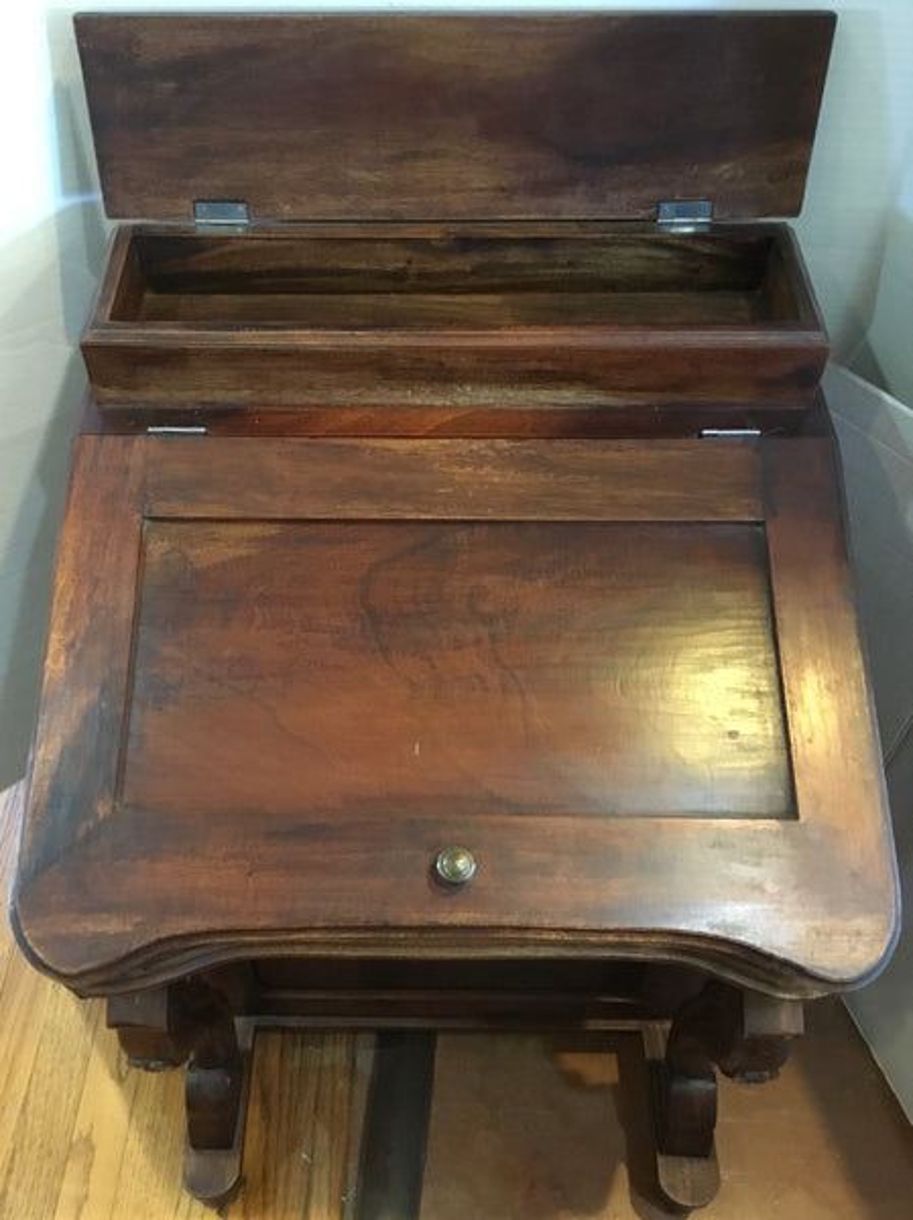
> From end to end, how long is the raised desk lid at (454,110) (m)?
0.522
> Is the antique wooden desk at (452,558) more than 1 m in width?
No
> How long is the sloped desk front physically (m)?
0.542
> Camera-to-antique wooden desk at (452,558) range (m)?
1.198
